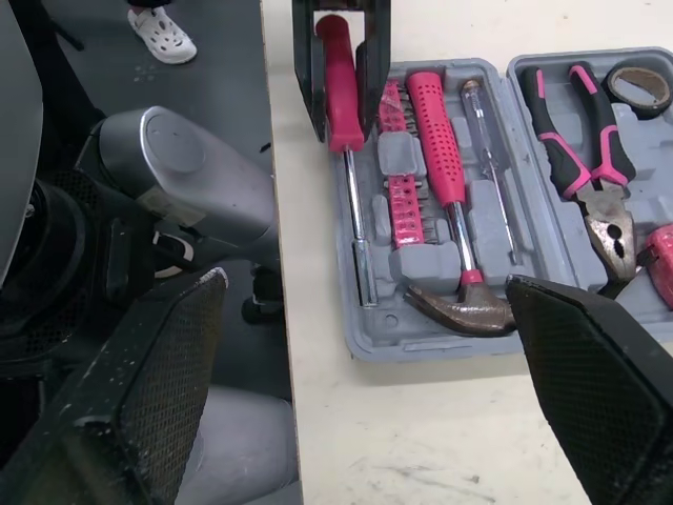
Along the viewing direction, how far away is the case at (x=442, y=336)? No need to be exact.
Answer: 22cm
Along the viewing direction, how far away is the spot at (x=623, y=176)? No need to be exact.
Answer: 24cm
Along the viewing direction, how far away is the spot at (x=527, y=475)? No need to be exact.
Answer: 20cm
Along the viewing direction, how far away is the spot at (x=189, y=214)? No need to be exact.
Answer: 37cm
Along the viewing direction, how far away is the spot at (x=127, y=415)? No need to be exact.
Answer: 6cm
